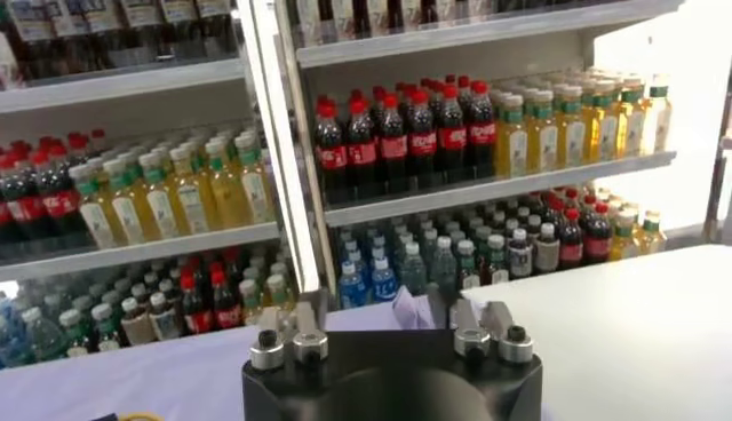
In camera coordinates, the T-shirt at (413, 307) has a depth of 14.2 in.
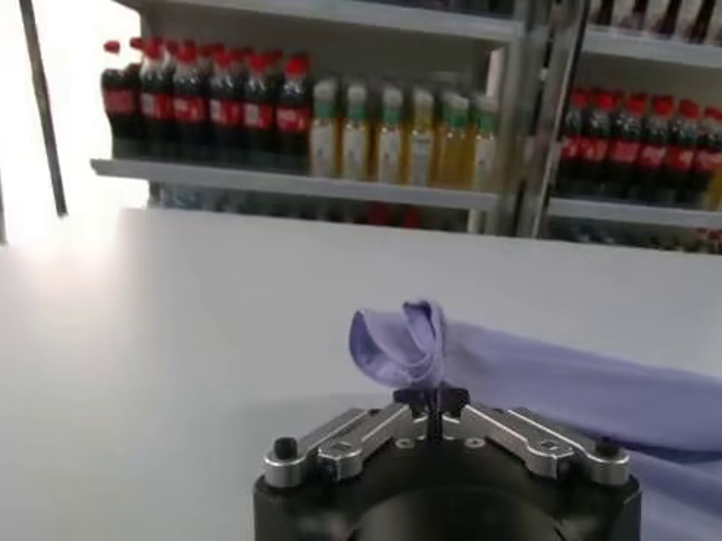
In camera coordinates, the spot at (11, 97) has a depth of 65.6 in.
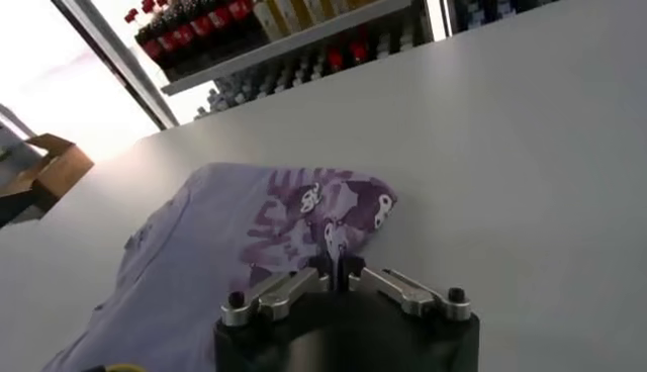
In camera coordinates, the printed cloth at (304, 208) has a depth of 11.3 in.
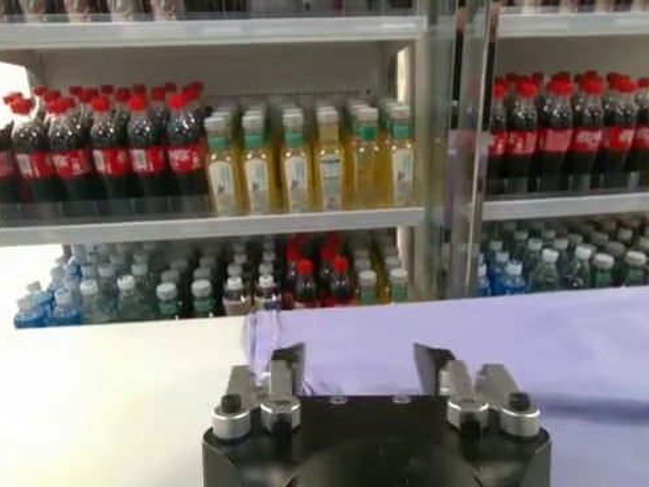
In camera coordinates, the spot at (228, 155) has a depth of 33.8 in.
